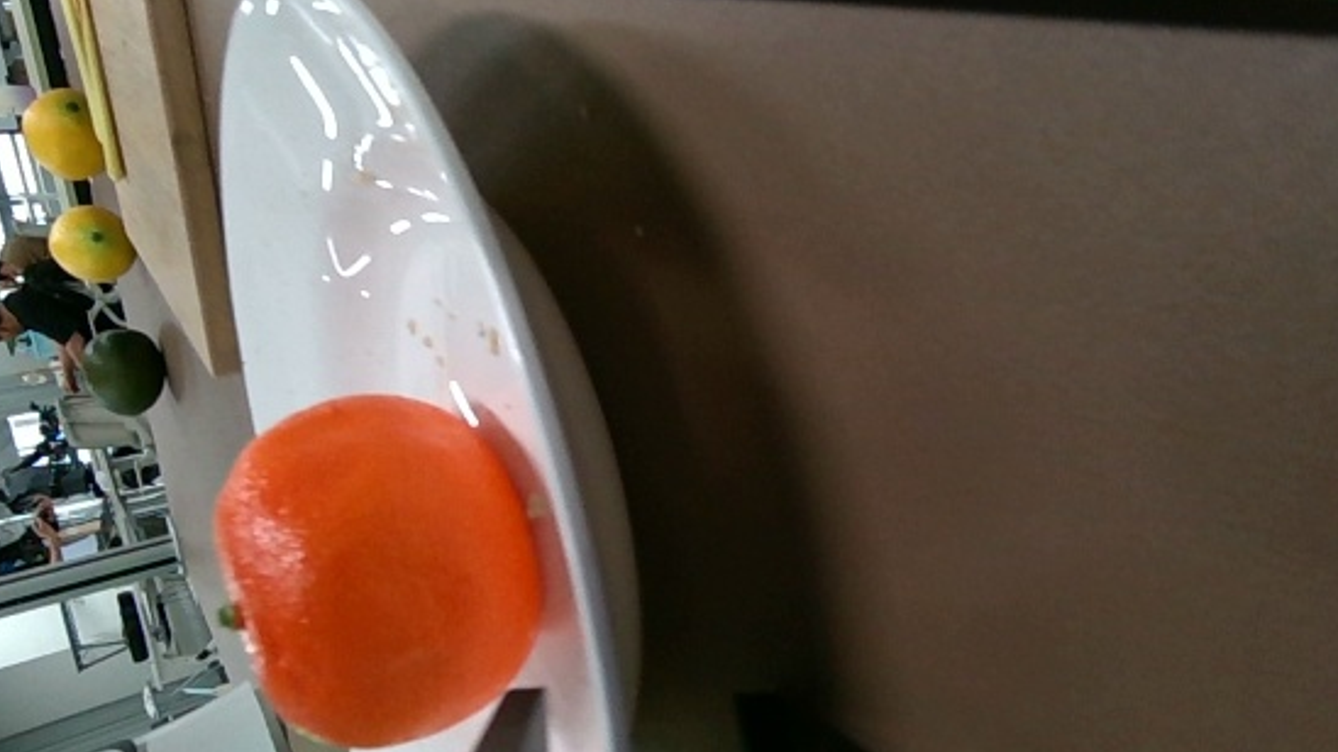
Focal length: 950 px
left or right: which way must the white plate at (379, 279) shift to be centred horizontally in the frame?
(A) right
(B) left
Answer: A
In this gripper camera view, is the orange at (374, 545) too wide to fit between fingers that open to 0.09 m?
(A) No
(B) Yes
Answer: A
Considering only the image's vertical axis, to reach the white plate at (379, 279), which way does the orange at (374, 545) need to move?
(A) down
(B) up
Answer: B
